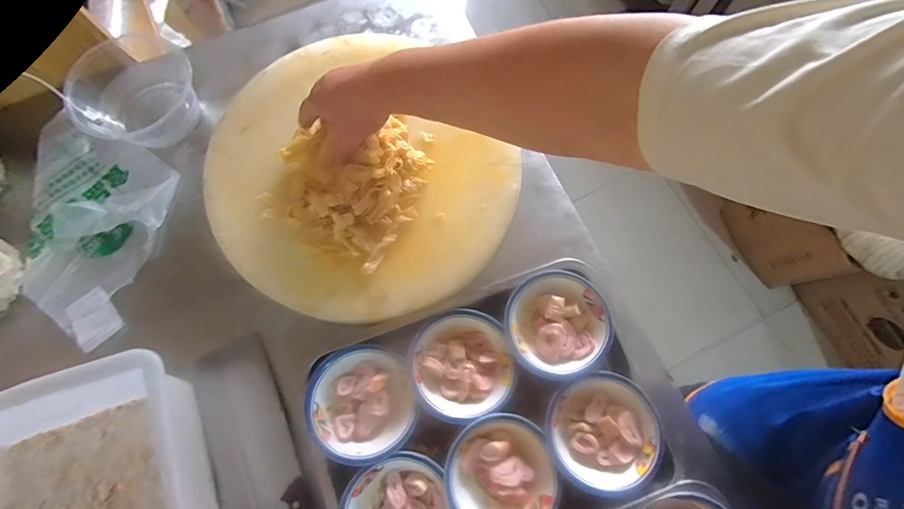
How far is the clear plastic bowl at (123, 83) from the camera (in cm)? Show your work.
Edge pixels: (61, 97), (197, 98)
True size ≈ 20.0 cm
Size in pixels = √((197 - 61)² + (98 - 97)²) = 136 px
Focal length ≈ 420 px
Depth = focal length · true size / size in pixels = 420 · 20.0 / 136 = 61.8 cm
